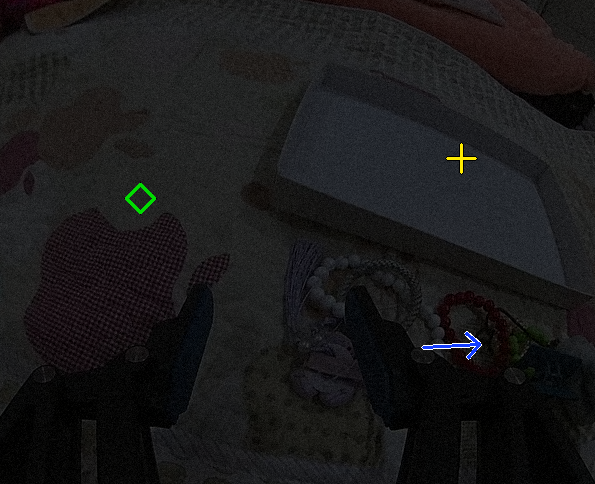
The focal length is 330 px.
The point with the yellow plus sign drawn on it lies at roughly 337 millimeters from the camera.
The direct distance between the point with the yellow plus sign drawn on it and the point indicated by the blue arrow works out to 220 millimeters.
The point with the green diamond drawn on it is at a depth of 218 millimeters.
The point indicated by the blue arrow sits 212 millimeters from the camera.
